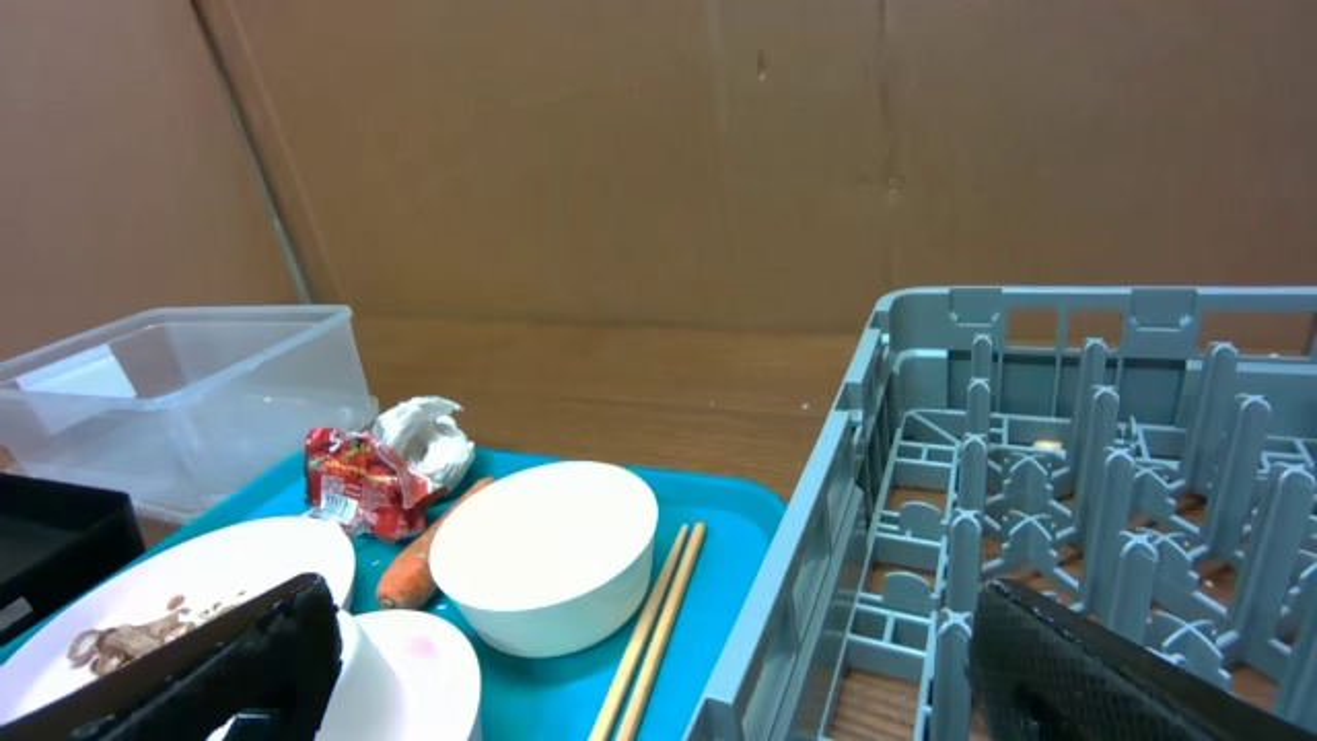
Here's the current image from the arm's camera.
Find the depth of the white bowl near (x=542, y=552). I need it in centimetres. 34.4 centimetres
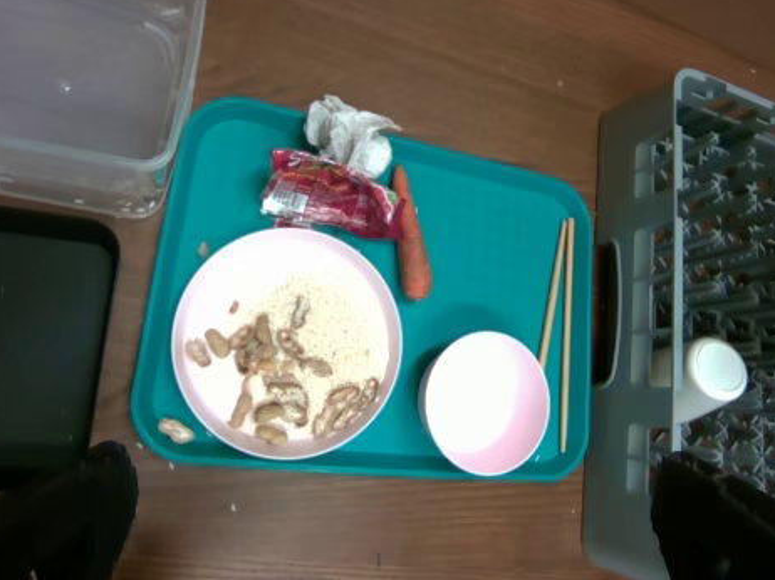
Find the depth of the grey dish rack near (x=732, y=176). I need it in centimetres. 63.4 centimetres
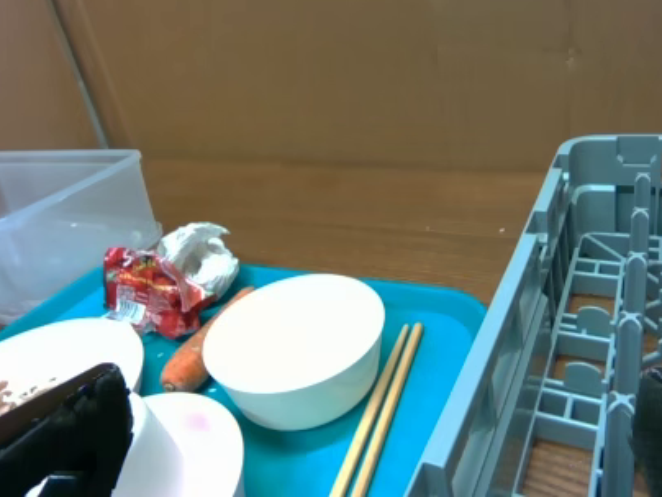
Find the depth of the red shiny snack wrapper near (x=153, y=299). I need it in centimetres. 45.5 centimetres
